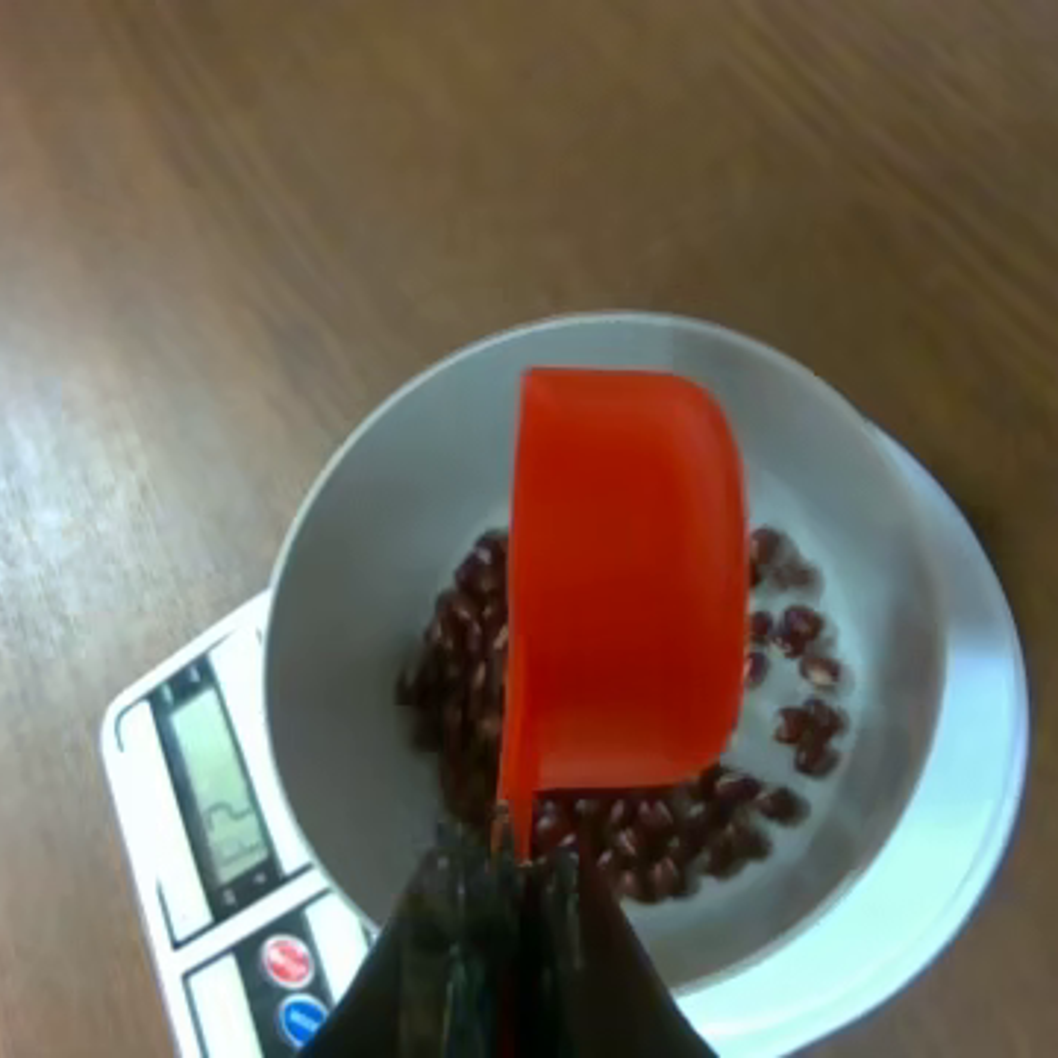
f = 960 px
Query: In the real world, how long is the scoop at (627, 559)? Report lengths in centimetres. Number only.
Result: 5.2
